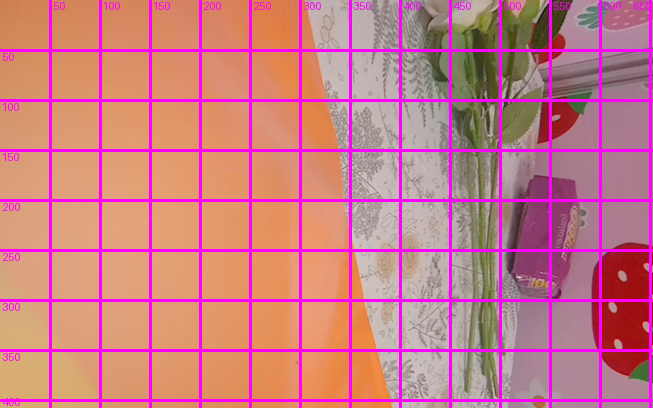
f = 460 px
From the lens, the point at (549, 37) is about 44.9 centimetres away.
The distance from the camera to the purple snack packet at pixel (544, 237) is 62.8 centimetres.
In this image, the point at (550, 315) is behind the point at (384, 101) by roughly 34.5 centimetres.
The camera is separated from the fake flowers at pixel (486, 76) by 45.7 centimetres.
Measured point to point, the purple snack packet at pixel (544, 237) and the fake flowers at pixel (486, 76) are 26.7 centimetres apart.
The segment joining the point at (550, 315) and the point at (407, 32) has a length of 51.1 centimetres.
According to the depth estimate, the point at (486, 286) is 55.1 centimetres from the camera.
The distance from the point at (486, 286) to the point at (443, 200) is 14.5 centimetres.
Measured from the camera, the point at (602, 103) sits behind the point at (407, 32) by 36.5 centimetres.
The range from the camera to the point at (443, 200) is 46.9 centimetres.
